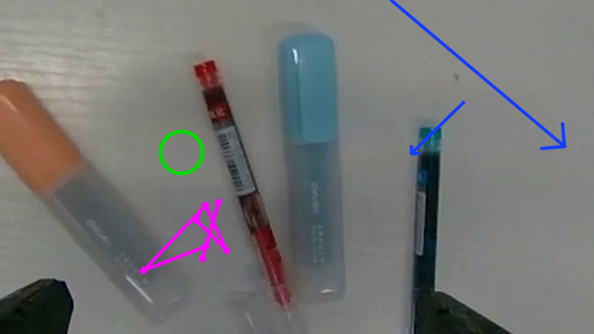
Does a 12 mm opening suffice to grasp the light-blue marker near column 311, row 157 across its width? no
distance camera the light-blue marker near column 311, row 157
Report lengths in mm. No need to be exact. 275 mm
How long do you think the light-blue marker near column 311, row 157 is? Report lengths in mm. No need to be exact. 119 mm
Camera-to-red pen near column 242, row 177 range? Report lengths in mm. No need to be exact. 276 mm
